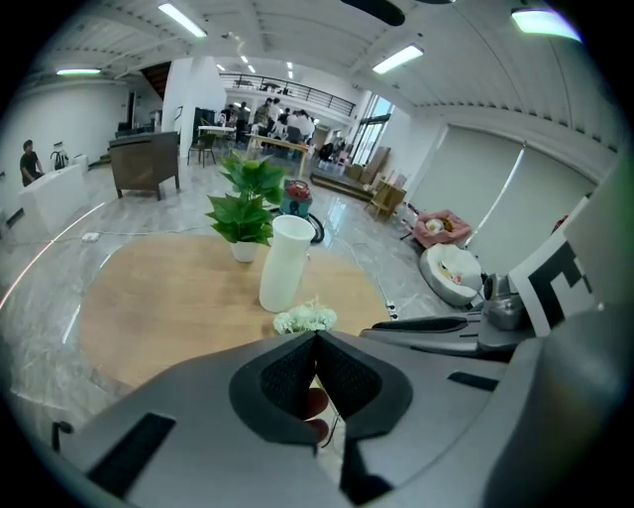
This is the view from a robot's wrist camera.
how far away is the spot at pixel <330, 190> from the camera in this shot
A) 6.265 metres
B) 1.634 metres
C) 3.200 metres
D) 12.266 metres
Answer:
C
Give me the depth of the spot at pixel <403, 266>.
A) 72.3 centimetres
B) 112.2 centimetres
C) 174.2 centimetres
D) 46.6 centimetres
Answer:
C
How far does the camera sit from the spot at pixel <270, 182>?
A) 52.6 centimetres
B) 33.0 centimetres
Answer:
B
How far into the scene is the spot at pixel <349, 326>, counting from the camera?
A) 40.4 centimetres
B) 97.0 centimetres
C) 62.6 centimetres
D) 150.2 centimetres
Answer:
A
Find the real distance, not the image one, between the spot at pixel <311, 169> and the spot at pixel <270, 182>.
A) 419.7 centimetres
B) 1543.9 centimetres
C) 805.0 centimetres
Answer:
A
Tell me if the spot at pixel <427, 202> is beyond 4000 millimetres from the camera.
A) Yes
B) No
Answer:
B
